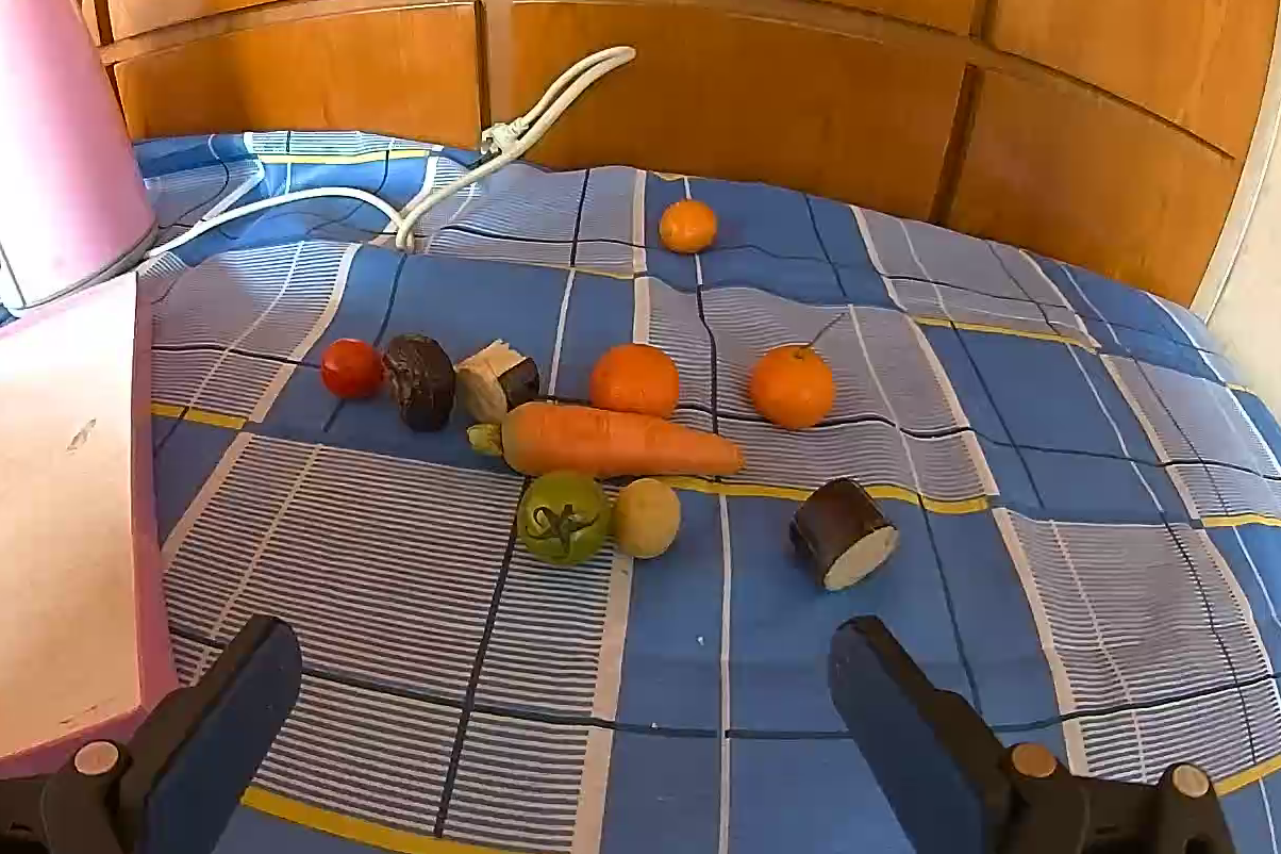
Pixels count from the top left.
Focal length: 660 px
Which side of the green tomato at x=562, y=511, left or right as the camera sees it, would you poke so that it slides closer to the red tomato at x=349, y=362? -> right
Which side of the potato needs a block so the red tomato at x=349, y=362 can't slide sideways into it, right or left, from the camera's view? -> left
